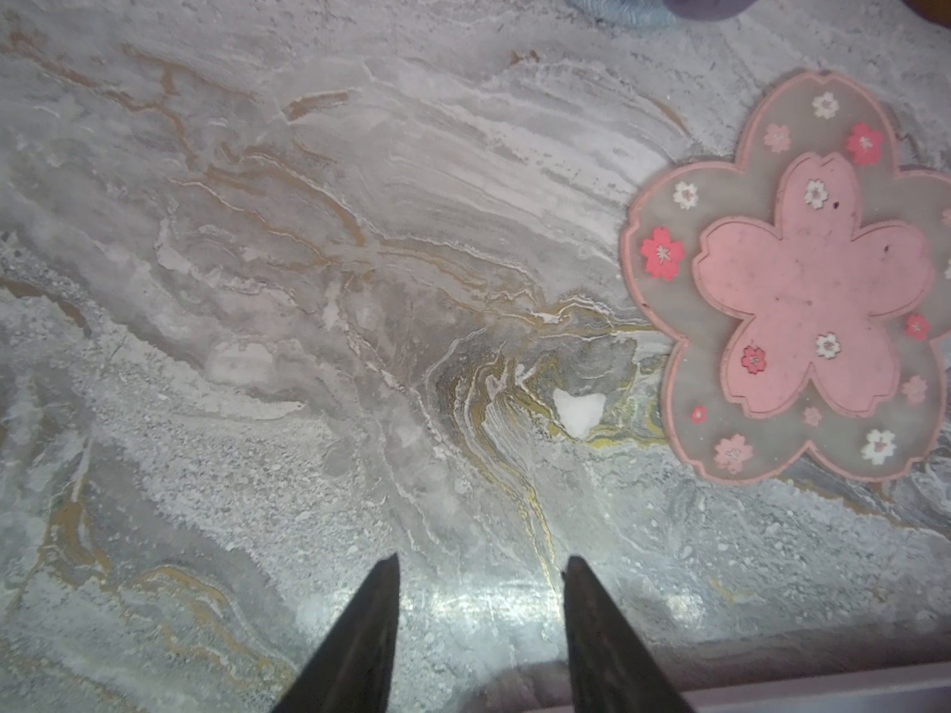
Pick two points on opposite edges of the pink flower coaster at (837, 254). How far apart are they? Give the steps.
True size ≈ 14.9 cm
Edges: (701, 162), (925, 455)
Apparent size = sqrt((925 - 701)^2 + (455 - 162)^2) = 369 px
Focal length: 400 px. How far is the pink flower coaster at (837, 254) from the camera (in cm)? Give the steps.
Distance = focal length * true size / apparent size = 400 * 14.9 / 369 = 16.2 cm
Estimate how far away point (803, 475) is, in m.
0.166
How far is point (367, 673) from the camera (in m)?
0.070
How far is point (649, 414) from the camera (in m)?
0.161
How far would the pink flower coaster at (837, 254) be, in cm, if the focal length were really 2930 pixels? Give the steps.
Distance = focal length * true size / apparent size = 2930 * 14.9 / 369 = 118.3 cm
